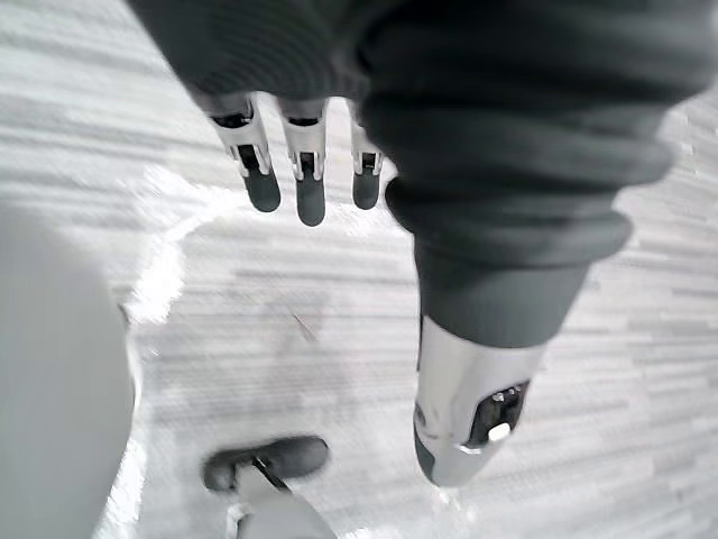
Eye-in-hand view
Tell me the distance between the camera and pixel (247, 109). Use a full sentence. The photo places pixel (247, 109) at a depth of 105 mm.
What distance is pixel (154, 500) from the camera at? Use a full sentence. The estimated depth of pixel (154, 500) from the camera is 474 mm.
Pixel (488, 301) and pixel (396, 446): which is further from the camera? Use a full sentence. Between pixel (396, 446) and pixel (488, 301), the one that lies farther from the camera is pixel (396, 446).
